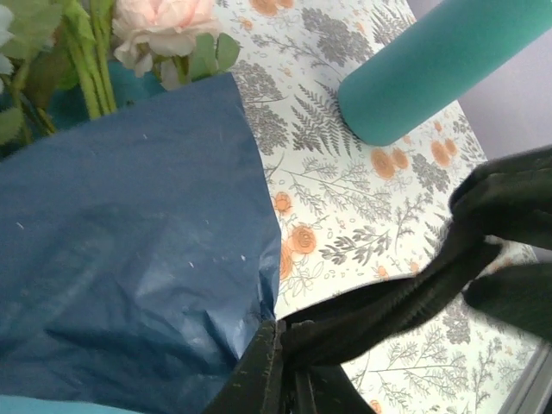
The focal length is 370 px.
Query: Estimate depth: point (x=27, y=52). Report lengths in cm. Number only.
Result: 20.5
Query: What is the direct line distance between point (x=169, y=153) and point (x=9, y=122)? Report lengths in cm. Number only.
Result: 8.1
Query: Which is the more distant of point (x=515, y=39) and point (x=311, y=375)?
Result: point (x=515, y=39)
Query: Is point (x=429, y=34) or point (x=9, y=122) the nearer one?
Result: point (x=9, y=122)
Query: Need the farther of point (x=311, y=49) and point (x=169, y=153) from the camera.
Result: point (x=311, y=49)
